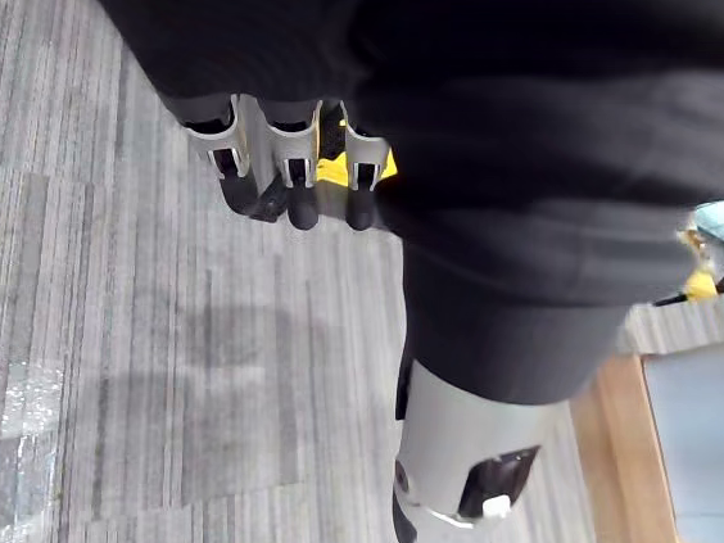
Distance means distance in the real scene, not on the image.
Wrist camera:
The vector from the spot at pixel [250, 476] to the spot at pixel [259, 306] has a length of 0.251m.
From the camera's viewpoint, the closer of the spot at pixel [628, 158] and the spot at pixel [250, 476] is the spot at pixel [628, 158].
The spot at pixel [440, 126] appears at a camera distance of 0.056m.
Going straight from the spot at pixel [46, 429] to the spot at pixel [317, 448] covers 0.350m.
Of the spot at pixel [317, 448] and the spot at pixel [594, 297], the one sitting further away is the spot at pixel [317, 448].
